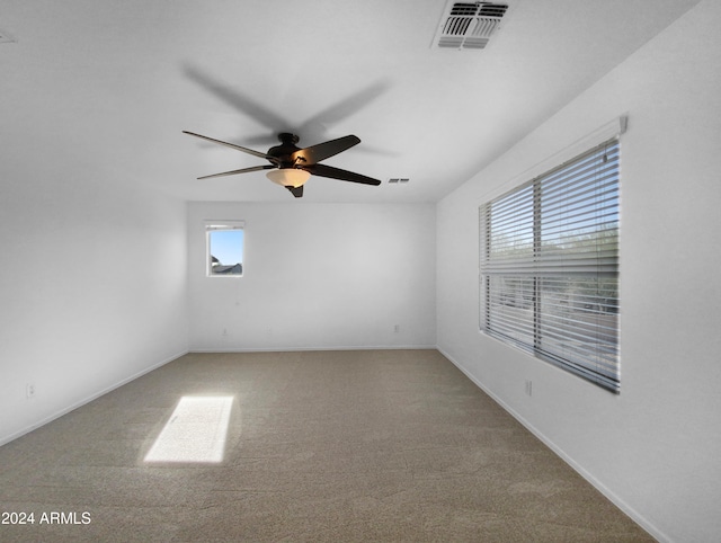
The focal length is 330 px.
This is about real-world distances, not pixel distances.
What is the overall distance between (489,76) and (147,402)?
13.7ft

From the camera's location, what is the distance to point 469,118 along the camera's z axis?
2.50 m

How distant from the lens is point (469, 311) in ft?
13.9

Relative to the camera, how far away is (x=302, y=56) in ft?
5.77

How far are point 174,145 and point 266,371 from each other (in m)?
2.93

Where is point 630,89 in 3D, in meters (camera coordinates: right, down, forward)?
(1.47, -0.99, 1.80)

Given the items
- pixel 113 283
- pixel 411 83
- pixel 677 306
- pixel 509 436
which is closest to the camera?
pixel 677 306

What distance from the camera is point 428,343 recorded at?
5684 mm

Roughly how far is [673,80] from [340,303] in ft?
15.4

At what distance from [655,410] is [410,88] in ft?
7.27

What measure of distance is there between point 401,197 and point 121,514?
15.2 feet

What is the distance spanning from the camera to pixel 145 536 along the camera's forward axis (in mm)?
1669

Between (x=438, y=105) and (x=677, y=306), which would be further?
(x=438, y=105)

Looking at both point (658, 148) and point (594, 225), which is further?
point (594, 225)

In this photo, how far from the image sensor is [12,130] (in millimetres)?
2541

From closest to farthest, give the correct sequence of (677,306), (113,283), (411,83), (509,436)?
1. (677,306)
2. (411,83)
3. (509,436)
4. (113,283)

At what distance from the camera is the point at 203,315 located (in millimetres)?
5582

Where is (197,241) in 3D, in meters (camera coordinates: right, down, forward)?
(-2.74, -0.50, 5.58)

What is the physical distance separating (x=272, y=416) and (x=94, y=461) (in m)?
1.30

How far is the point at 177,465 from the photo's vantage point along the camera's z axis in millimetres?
2303

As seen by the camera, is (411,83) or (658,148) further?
(411,83)

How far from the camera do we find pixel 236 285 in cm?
559

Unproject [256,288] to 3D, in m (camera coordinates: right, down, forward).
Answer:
(-1.76, 0.30, 5.60)
